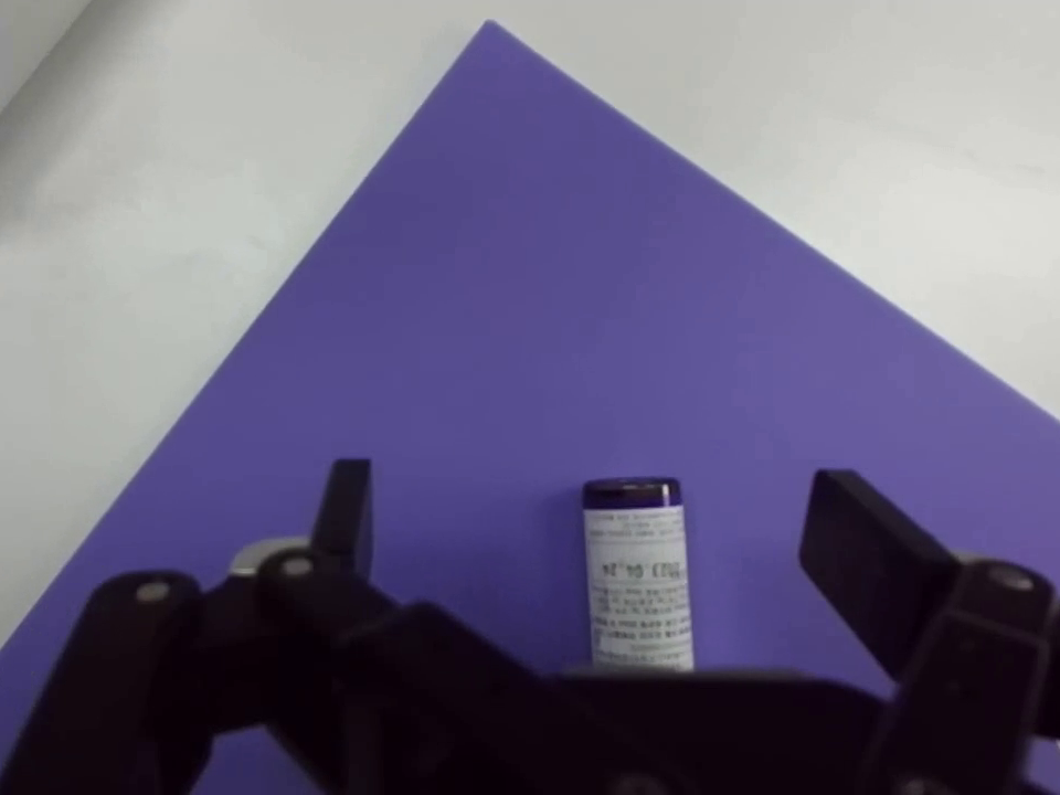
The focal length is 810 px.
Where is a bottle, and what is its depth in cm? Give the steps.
Position in the image: (639, 584)
Edges: (587, 579), (688, 571)
Size in the image = √((688 - 587)² + (579 - 571)²) = 101 px
Real size ≈ 2.4 cm
Distance from the camera = focal length × real size / size in the image = 810 × 2.4 / 101 = 19.2 cm
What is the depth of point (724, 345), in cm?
21.7
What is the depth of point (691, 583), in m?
0.211
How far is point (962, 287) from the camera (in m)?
0.219
